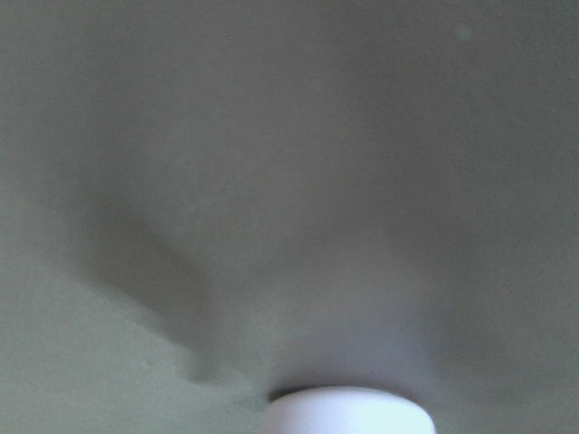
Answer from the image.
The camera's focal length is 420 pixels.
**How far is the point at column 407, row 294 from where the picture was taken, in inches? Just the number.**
3.3

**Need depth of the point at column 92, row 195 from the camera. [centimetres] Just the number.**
6.6

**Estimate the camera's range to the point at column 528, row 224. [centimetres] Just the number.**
6.5

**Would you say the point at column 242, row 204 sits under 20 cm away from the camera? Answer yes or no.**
yes

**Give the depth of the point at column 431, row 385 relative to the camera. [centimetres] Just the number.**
12.2

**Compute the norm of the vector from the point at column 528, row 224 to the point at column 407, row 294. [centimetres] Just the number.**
2.7

